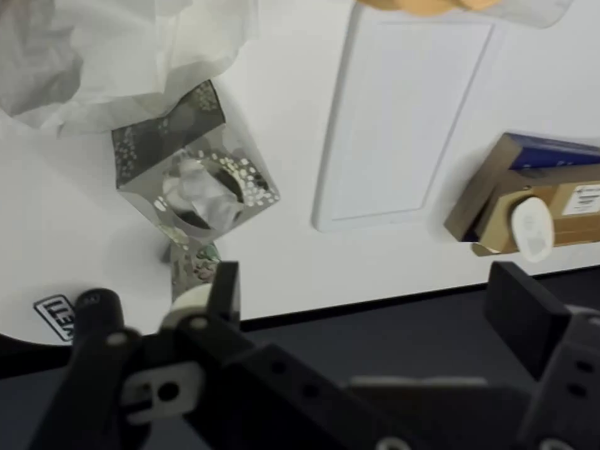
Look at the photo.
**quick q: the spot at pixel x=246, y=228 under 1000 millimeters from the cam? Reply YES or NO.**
YES.

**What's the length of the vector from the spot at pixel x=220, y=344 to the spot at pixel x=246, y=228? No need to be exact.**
548 millimeters.

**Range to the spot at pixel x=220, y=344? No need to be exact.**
106 millimeters.

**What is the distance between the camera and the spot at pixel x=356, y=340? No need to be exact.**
2060 millimeters.

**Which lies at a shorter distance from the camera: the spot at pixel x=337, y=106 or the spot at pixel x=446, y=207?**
The spot at pixel x=337, y=106.

